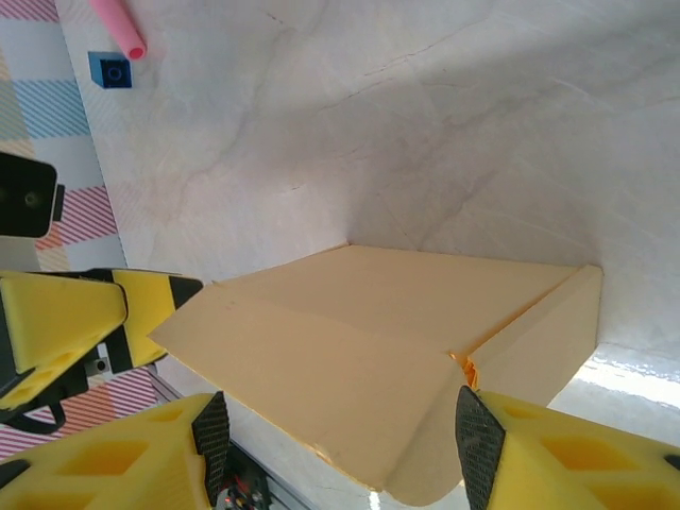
What's the distance to the paper box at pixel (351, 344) from the camera position, in inches? Answer in JSON. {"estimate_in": 5.6}
